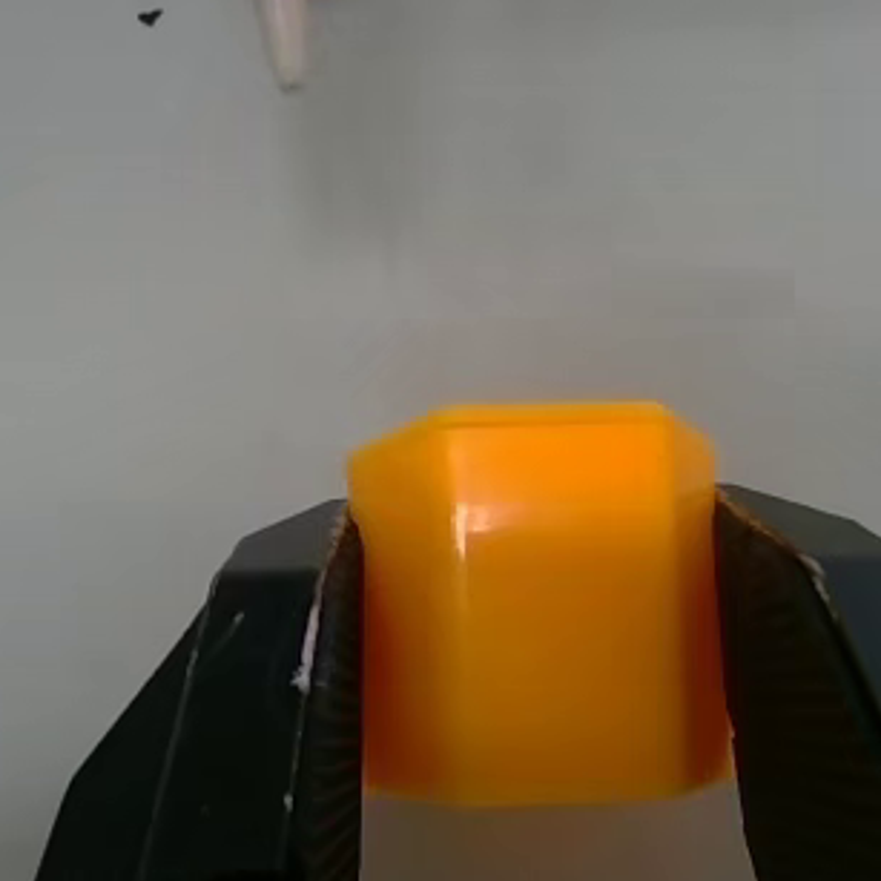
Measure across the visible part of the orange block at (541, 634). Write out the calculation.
Real size ~ 3.0 cm
Edge pixels: (528, 407), (551, 803)
Apparent size = sqrt((551 - 528)**2 + (803 - 407)**2) = 397 px
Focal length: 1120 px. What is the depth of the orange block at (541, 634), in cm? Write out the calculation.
Distance from the camera = focal length * real size / apparent size = 1120 * 3.0 / 397 = 8.5 cm
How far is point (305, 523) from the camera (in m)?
0.092
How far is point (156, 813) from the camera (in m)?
0.062
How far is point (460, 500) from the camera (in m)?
0.086
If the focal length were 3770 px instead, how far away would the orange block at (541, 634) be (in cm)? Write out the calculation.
Distance from the camera = focal length * real size / apparent size = 3770 * 3.0 / 397 = 28.5 cm
